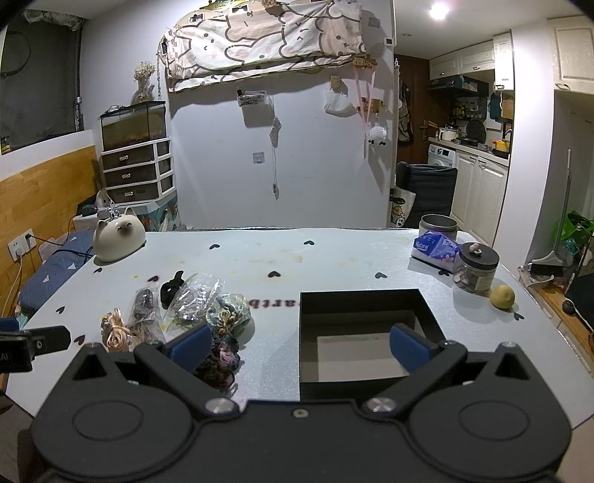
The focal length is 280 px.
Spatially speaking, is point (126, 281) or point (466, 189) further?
point (466, 189)

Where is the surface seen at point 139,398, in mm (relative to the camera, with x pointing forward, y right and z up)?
(55, -42, -36)

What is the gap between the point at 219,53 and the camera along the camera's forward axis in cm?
99.6

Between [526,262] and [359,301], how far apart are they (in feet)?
5.714

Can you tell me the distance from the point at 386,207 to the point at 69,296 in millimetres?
1401

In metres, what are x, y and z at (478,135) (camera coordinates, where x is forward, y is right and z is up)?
(2.342, 1.916, 1.325)

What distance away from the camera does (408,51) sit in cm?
233.3

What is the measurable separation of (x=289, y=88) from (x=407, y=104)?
2421 millimetres

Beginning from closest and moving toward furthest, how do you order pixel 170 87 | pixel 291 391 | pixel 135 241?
pixel 291 391
pixel 135 241
pixel 170 87

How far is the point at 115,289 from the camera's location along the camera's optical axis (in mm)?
543

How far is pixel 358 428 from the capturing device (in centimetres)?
5.2

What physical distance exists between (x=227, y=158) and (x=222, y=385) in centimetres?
120.3

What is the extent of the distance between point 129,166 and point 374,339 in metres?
1.278

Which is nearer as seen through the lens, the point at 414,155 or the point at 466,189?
the point at 466,189

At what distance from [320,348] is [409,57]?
3.565 m

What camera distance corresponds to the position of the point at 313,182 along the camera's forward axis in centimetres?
134.1

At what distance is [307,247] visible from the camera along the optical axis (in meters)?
0.711

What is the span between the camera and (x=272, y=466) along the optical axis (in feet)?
0.137

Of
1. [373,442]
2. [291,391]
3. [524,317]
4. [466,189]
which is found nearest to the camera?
[373,442]

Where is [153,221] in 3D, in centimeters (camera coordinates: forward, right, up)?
(114.7, -69.0, 16.8)

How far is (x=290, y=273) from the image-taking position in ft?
1.986

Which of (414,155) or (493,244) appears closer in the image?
(493,244)

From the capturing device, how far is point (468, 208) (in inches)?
87.40
